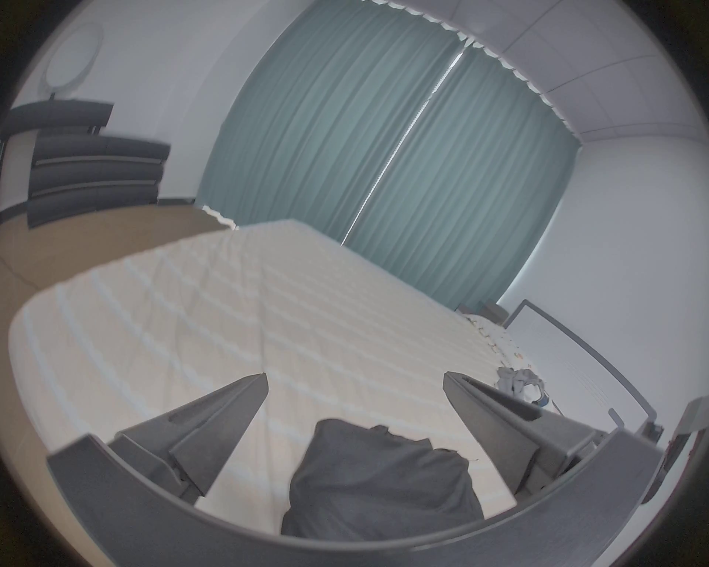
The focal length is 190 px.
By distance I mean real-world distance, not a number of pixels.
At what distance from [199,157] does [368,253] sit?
188.7cm

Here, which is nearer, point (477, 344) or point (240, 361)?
point (240, 361)

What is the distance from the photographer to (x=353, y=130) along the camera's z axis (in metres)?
1.31

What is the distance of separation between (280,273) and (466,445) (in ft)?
2.14

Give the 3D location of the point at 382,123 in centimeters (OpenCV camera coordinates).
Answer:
(23.5, -130.6, 127.7)

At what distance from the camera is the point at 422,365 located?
52.0cm

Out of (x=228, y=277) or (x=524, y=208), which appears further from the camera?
(x=524, y=208)

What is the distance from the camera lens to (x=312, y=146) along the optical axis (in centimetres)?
138.4

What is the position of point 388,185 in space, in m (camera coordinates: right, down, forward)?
(0.293, -0.816, 1.470)

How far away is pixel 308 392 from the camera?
27.8cm

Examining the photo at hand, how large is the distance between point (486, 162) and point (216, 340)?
2.06m

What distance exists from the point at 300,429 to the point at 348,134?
1.81 meters

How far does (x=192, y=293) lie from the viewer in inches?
11.60

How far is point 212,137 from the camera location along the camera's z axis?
1.29 m

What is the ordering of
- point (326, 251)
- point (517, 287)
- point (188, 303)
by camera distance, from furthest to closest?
point (517, 287) > point (326, 251) > point (188, 303)

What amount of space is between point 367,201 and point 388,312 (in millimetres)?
1134

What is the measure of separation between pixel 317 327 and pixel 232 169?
1.91 metres

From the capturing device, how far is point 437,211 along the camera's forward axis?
1507mm

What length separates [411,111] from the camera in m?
1.21

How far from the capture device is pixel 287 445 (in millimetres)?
191

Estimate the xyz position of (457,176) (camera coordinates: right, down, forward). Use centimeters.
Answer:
(88.1, -91.1, 137.4)

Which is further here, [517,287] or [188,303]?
[517,287]

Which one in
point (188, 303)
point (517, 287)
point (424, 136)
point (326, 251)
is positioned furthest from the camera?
point (517, 287)
